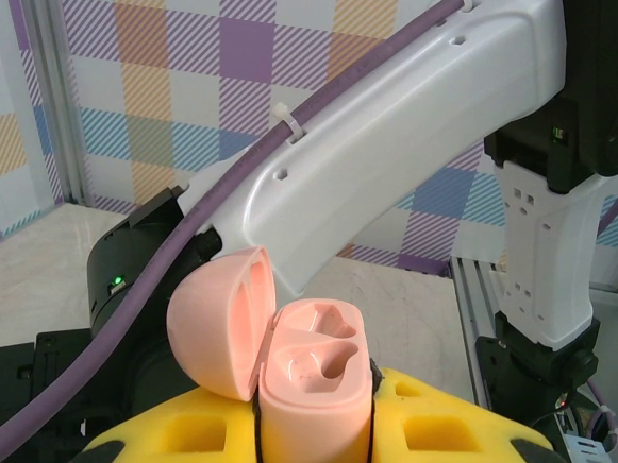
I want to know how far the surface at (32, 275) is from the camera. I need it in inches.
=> 23.0 inches
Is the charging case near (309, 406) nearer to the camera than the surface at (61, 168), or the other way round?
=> The charging case near (309, 406)
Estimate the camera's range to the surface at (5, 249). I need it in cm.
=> 63.4 centimetres
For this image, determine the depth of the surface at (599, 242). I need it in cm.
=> 69.5 centimetres
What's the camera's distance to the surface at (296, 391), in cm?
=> 7.0 centimetres
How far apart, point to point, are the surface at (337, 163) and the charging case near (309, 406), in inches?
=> 4.6 inches
